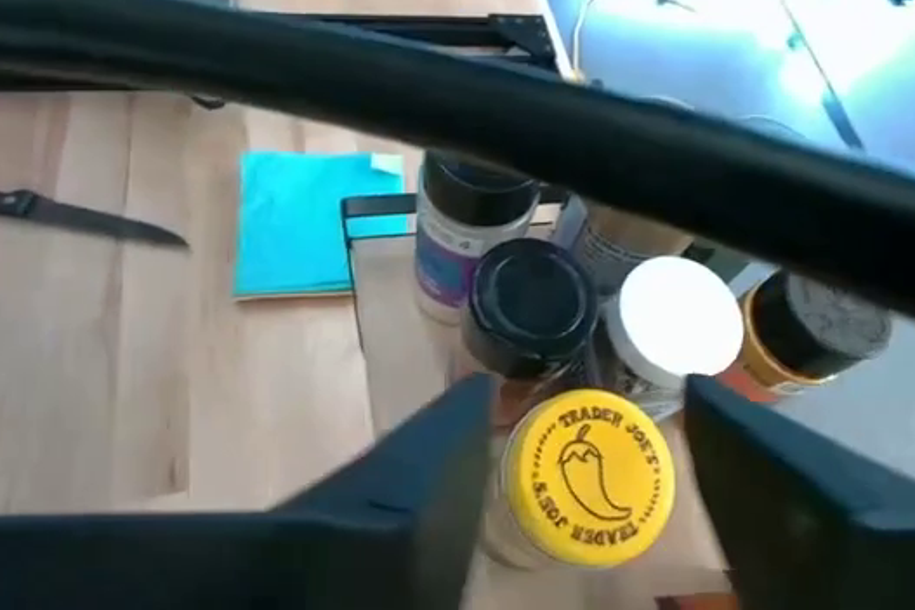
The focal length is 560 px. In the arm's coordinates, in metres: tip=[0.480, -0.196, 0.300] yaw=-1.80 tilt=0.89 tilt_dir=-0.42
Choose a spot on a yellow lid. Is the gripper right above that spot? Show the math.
Yellow lid: pixel (546, 508)
Spot straight below the gripper: (534, 456)
Error right in the image ~ 0.004 m
Error up in the image ~ -0.013 m
Image right, in the arm's axes = (cos(yaw), sin(yaw)) = (cos(-1.80), sin(-1.80)) = (-0.227, -0.974)
Image up, in the arm's axes = (-sin(yaw), cos(yaw)) = (0.974, -0.227)
Move = error right * image right + error up * image up = 0.004 * (-0.227, -0.974) + (-0.013) * (0.974, -0.227) = (-0.014, -0.001) m
Target = tip + move = (0.480, -0.196) + (-0.014, -0.001) = (0.466, -0.197) m
Distance to move = sqrt((-0.014)**2 + (-0.001)**2) = 0.014 m
Lined up (within 0.02 m)? 0.014 < 0.02, so yes
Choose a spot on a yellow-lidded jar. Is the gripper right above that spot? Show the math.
Yellow-lidded jar: pixel (596, 471)
Spot straight below the gripper: (534, 456)
Error right in the image ~ 0.018 m
Error up in the image ~ -0.003 m
Image right, in the arm's axes = (cos(yaw), sin(yaw)) = (cos(-1.80), sin(-1.80)) = (-0.227, -0.974)
Image up, in the arm's axes = (-sin(yaw), cos(yaw)) = (0.974, -0.227)
Move = error right * image right + error up * image up = 0.018 * (-0.227, -0.974) + (-0.003) * (0.974, -0.227) = (-0.007, -0.017) m
Target = tip + move = (0.480, -0.196) + (-0.007, -0.017) = (0.473, -0.213) m
Distance to move = sqrt((-0.007)**2 + (-0.017)**2) = 0.018 m
Lined up (within 0.02 m)? 0.018 < 0.02, so yes
